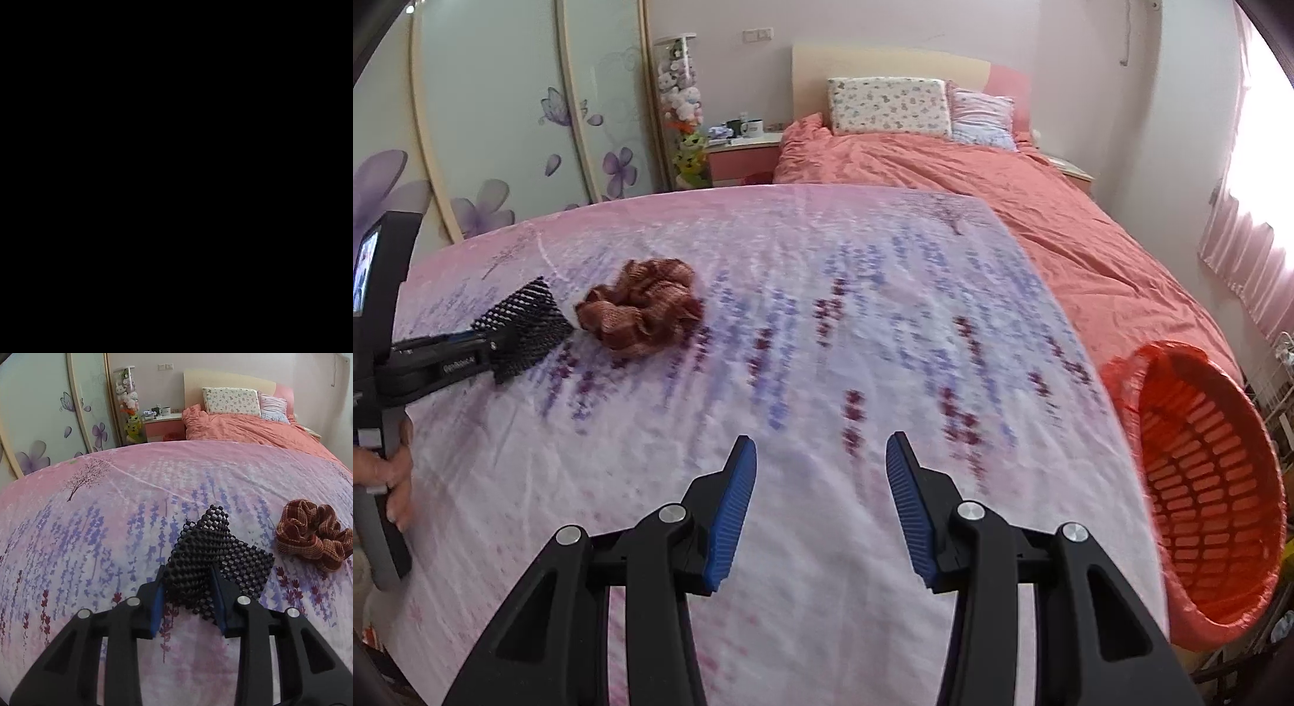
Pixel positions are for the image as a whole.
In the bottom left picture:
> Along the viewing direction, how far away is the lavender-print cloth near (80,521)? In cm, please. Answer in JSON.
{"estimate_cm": 18.6}
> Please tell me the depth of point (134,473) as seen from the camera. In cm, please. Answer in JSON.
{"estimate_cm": 24.3}
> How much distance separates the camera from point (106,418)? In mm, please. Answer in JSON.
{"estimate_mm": 1518}
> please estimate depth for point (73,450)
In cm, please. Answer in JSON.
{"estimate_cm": 104.9}
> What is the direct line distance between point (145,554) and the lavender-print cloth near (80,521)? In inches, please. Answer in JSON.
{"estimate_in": 4.1}
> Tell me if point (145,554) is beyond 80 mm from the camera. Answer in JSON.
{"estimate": true}
